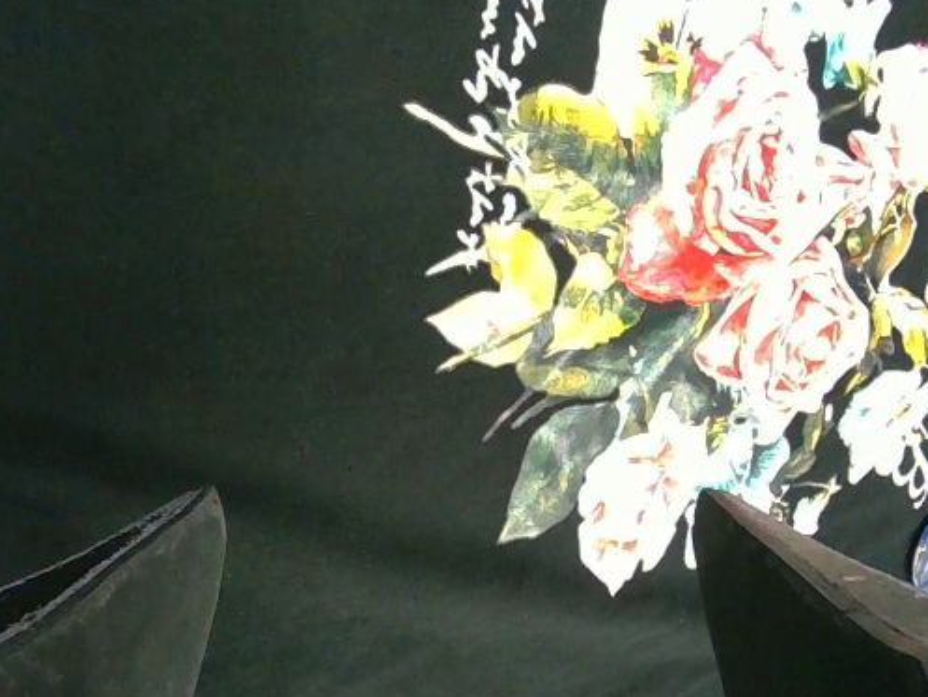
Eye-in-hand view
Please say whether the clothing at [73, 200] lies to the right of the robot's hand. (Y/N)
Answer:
N.
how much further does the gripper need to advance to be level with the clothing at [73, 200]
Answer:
3.7 centimeters.
